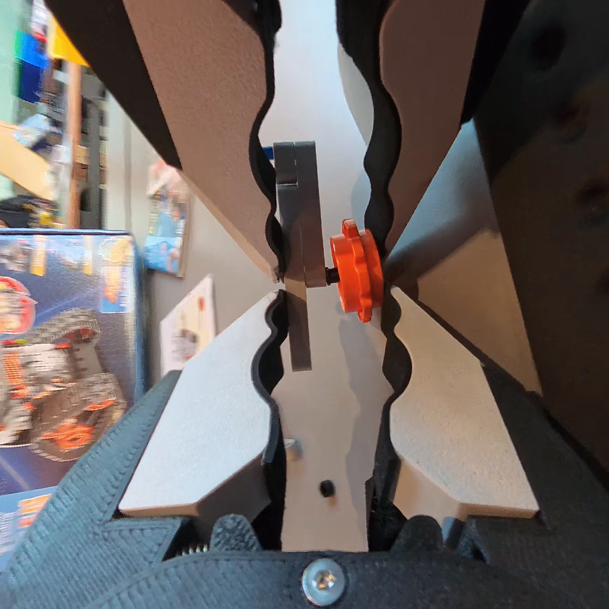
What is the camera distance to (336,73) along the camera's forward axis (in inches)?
7.78

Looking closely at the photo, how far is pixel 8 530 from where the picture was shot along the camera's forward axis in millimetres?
320

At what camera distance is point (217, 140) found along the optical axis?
9.6 centimetres

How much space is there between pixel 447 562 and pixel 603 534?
0.028 metres

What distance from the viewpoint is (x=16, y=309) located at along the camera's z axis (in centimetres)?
38.4

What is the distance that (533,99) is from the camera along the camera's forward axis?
0.310 ft

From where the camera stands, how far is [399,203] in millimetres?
119

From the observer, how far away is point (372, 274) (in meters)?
0.132

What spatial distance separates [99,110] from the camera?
2031 mm

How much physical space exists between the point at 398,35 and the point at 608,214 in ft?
0.201

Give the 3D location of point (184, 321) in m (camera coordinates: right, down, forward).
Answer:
(-0.105, 0.018, 0.346)

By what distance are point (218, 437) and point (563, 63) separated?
0.119 m

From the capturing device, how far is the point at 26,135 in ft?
6.998

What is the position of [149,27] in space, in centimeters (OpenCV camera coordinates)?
(-2.9, -5.2, 7.7)

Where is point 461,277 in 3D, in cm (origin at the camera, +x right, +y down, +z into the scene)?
(5.7, -0.9, 12.7)
